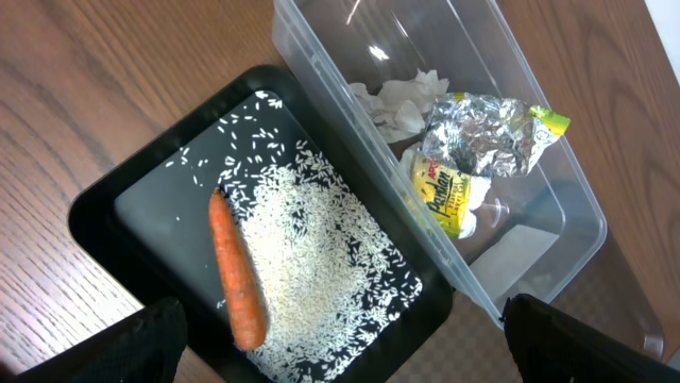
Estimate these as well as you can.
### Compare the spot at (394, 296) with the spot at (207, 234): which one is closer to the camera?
The spot at (207, 234)

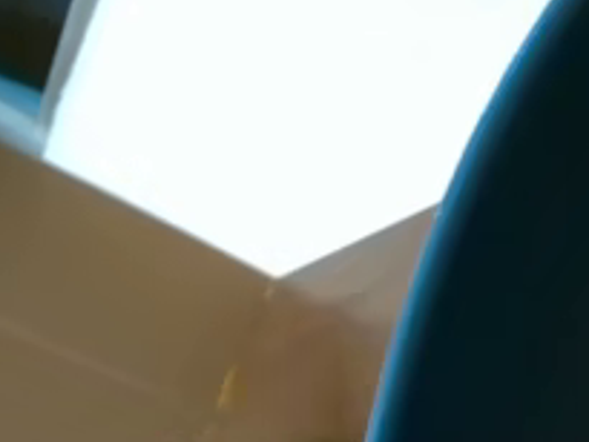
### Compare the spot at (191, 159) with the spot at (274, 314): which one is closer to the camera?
The spot at (191, 159)

